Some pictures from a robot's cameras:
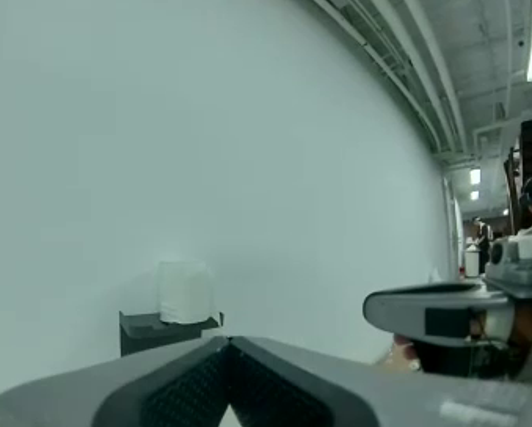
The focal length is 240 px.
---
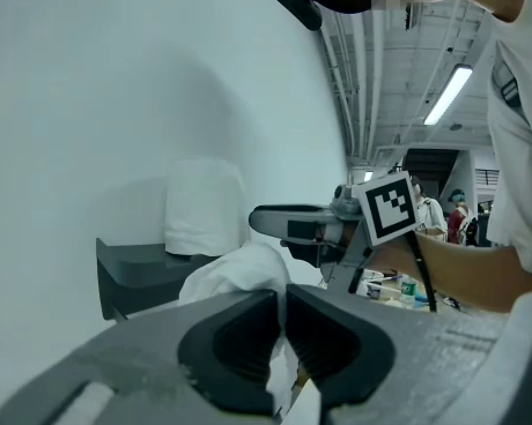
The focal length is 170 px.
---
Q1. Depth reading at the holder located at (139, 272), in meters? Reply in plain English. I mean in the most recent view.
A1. 0.111 metres or so.

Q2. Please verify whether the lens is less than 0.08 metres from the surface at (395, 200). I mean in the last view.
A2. No.

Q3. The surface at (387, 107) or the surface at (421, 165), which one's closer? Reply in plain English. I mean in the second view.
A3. The surface at (387, 107) is nearer.

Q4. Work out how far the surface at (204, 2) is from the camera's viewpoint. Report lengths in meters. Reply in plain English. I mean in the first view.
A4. I'd say 0.582 metres.

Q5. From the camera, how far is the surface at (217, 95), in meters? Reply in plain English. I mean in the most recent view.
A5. I'd estimate 0.268 metres.

